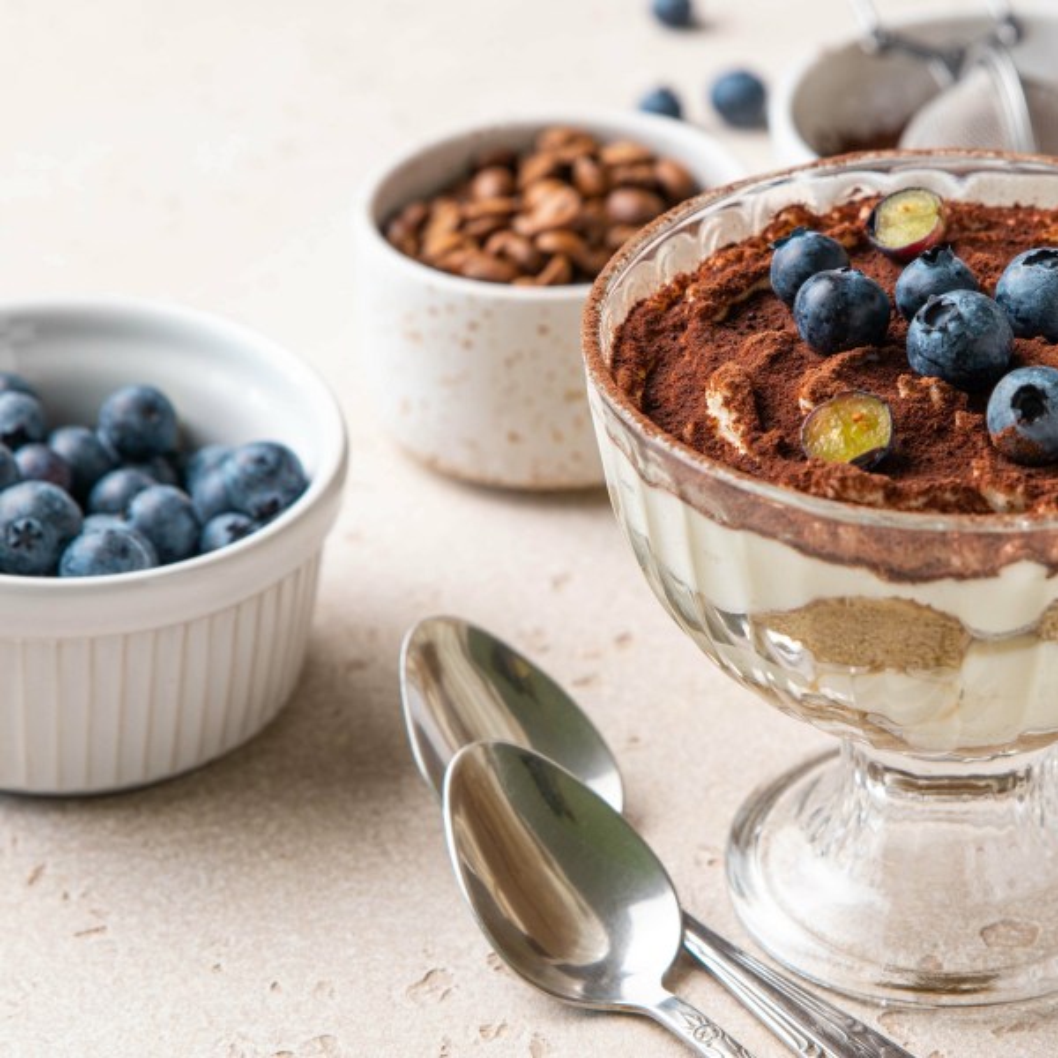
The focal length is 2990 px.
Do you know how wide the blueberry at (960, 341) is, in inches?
0.5
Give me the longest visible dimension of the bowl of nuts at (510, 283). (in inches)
2.7
